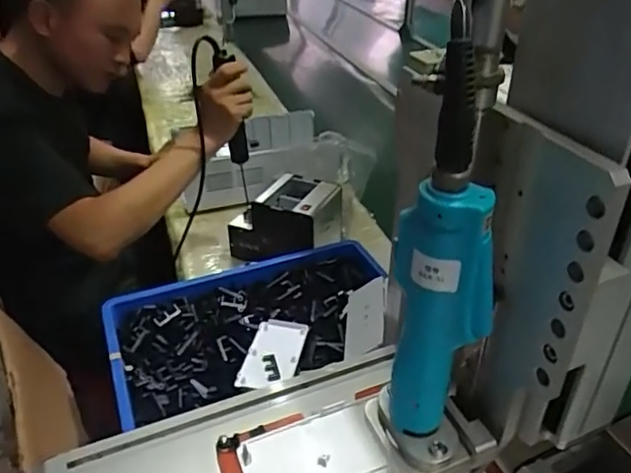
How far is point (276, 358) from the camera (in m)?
0.801
